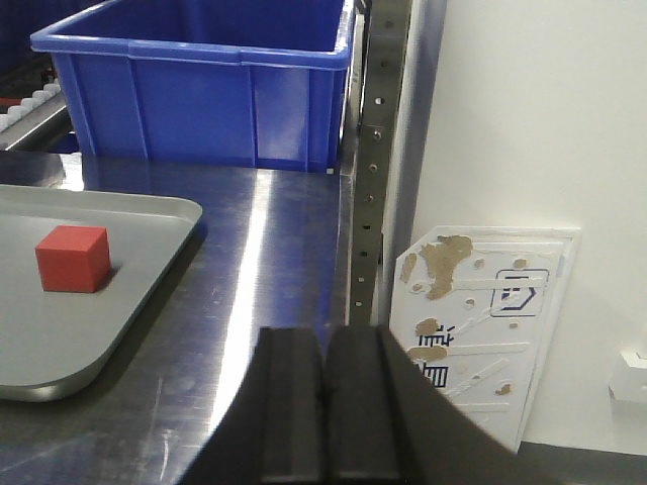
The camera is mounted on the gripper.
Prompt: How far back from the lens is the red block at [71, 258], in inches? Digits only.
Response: 13.5

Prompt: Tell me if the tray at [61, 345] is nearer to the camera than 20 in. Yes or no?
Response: yes

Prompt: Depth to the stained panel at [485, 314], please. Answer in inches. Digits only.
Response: 35.4

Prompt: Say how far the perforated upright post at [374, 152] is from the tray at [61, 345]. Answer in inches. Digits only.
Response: 20.0

